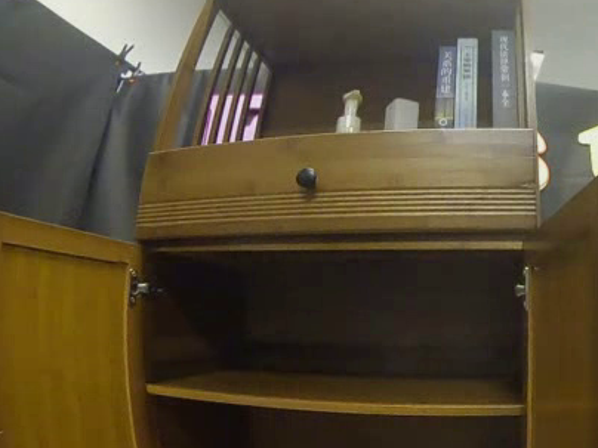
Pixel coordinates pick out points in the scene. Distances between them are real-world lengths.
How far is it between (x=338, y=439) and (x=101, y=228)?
979mm

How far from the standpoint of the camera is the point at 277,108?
1093 mm

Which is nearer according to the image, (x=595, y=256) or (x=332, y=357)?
(x=595, y=256)

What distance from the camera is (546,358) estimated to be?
37.6 cm

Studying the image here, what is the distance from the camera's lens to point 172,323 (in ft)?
2.437

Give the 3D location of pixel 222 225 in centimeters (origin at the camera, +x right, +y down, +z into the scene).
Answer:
(-10.4, 0.0, 63.6)

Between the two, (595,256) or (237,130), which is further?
(237,130)

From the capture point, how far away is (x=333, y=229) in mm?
580

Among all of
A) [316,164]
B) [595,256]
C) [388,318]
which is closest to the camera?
[595,256]

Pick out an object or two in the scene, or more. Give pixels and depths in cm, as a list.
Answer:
- wooden shoe cabinet [341,188]: 59.6 cm

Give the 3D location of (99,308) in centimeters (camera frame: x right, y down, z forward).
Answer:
(-28.7, 11.4, 61.7)

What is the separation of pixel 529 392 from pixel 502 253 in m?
0.195

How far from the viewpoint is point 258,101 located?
1.083 m

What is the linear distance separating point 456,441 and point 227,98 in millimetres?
934

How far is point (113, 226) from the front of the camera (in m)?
1.382

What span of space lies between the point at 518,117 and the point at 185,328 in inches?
25.83

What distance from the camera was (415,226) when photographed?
0.545m

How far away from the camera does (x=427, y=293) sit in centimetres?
84.5
